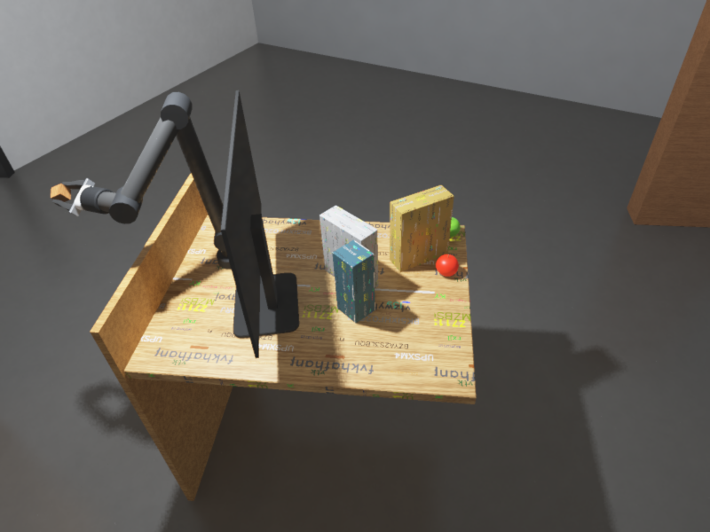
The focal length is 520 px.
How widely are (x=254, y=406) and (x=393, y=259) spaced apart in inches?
34.96

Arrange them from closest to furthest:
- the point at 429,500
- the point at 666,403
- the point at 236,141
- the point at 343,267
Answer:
the point at 236,141
the point at 343,267
the point at 429,500
the point at 666,403

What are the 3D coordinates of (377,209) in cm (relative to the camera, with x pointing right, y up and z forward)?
(12.5, 31.1, 287.9)

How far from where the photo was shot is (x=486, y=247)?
2.606 metres

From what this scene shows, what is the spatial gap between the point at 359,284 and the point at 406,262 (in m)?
0.244

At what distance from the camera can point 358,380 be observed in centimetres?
121.2

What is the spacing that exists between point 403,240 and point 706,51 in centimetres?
166.5

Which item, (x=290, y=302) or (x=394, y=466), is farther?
(x=394, y=466)

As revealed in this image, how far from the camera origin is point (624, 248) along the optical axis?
2.562 m

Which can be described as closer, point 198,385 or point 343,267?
point 343,267

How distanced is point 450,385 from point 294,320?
0.426 m

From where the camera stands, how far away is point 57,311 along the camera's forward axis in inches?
94.19

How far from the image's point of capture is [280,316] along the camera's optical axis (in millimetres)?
1358

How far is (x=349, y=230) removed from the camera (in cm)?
130.9

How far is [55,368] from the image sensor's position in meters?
2.151

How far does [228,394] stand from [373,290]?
97.1 cm

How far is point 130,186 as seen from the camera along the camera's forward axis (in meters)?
1.212

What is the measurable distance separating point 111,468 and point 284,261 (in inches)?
39.60

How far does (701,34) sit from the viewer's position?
2.127 m

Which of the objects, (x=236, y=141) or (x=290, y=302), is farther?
(x=290, y=302)

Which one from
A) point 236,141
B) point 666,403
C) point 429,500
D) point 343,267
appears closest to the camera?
point 236,141

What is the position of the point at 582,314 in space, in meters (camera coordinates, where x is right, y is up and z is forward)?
(0.986, -0.209, 2.257)

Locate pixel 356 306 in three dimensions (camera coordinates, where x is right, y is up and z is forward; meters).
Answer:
(0.003, -0.101, 1.302)
